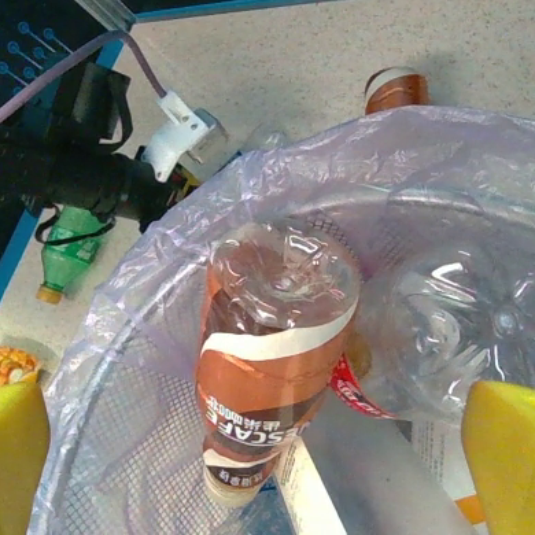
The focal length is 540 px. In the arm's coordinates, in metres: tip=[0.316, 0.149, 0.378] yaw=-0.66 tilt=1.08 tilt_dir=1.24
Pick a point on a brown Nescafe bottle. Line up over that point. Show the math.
Brown Nescafe bottle: pixel (272, 357)
Spot straight below the gripper: (528, 491)
Error right in the image: about -0.039 m
Error up in the image: about 0.033 m
Image right, in the arm's axes = (cos(yaw), sin(yaw)) = (cos(-0.66), sin(-0.66)) = (0.790, -0.613)
Image up, in the arm's axes = (-sin(yaw), cos(yaw)) = (0.613, 0.790)
Move = error right * image right + error up * image up = -0.039 * (0.790, -0.613) + 0.033 * (0.613, 0.790) = (-0.011, 0.050) m
Goal = tip + move = (0.316, 0.149) + (-0.011, 0.050) = (0.305, 0.199) m
Length of the move = sqrt((-0.011)^2 + 0.050^2) = 0.051 m
Lined up before moving (within 0.02 m)? 0.051 >= 0.02, so no
